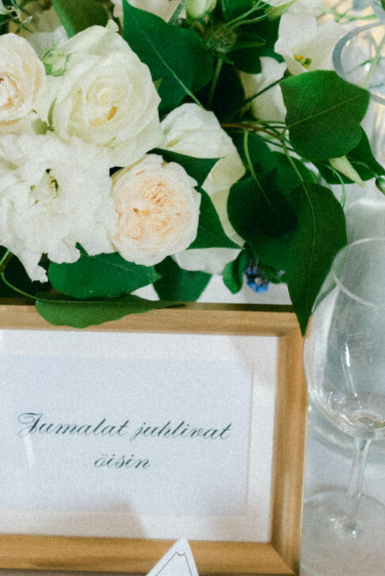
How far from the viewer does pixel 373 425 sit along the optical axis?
2.76 feet

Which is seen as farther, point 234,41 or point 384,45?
point 384,45

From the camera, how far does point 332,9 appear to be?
0.97m

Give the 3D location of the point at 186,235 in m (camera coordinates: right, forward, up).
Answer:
(0.00, 0.75, 0.03)

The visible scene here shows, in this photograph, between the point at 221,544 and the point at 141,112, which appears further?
the point at 221,544

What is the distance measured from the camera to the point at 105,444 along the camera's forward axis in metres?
0.86

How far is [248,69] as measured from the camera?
826mm

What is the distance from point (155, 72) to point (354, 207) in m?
0.24

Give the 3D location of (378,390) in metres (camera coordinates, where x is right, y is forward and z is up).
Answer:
(0.13, 0.82, -0.07)

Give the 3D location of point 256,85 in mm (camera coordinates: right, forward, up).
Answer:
(46, 838, 145)

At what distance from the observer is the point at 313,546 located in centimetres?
90

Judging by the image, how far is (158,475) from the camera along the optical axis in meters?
0.87

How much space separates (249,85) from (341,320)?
0.18 metres

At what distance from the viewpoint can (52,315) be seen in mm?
807

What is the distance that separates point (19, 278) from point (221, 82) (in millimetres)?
207

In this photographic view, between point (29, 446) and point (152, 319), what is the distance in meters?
0.13

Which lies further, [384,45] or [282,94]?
[384,45]

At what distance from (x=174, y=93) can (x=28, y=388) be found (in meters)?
0.24

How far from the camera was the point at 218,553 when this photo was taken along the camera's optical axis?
2.84ft

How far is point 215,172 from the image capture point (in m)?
0.83

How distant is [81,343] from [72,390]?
37mm
